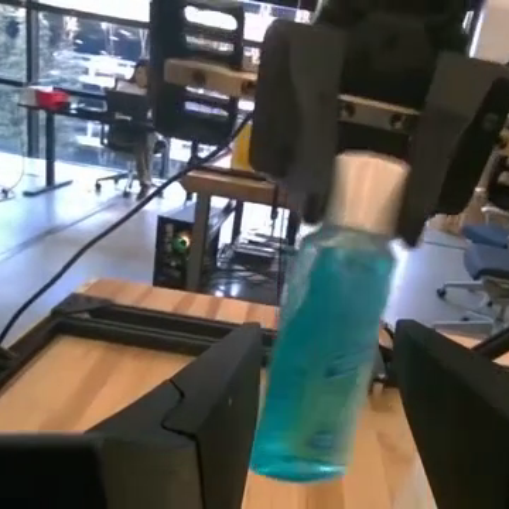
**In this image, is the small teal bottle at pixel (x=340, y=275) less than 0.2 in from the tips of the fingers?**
no

